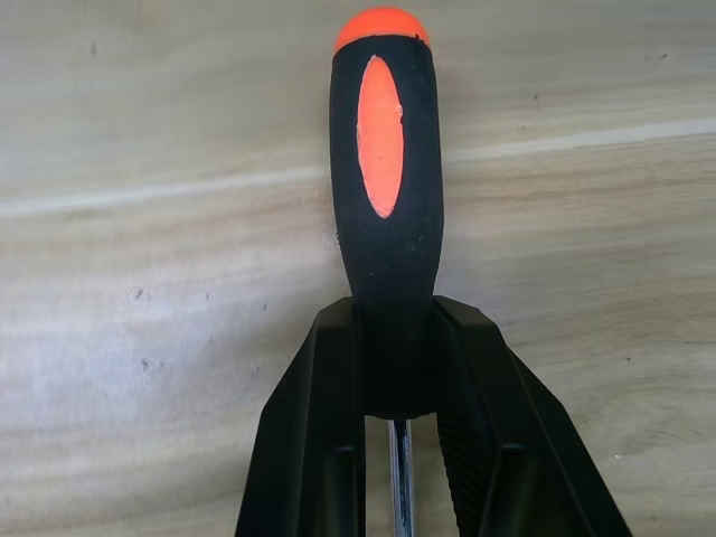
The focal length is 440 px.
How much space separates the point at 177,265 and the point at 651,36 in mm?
158

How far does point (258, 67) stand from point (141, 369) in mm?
91

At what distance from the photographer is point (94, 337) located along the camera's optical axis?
11.6 cm

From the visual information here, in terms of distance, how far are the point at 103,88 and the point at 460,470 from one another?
0.139m

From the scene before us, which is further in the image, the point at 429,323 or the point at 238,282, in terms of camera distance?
the point at 238,282

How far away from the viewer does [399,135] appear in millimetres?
89

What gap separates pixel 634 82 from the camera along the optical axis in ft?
0.432

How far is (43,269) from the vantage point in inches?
4.69

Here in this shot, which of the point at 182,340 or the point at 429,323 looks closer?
the point at 429,323

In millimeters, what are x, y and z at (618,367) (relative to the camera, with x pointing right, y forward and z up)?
(70, 117, -26)

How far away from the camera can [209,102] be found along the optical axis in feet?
0.417

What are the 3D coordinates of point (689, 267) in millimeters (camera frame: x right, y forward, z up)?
(93, 122, 0)

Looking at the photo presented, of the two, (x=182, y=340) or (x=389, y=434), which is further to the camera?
(x=182, y=340)

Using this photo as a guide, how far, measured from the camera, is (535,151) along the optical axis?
0.127 metres

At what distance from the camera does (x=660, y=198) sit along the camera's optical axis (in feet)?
0.411

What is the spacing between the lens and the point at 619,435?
0.375ft

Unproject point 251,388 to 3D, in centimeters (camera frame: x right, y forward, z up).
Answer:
(-2.7, 11.3, -3.1)

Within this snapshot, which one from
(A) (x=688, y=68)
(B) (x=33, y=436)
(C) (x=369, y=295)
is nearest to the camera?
(C) (x=369, y=295)

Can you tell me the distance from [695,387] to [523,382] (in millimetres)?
82

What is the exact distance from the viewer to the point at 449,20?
13.3cm

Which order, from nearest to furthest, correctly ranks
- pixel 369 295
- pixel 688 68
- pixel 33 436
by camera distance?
1. pixel 369 295
2. pixel 33 436
3. pixel 688 68

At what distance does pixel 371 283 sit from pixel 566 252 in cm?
6.5
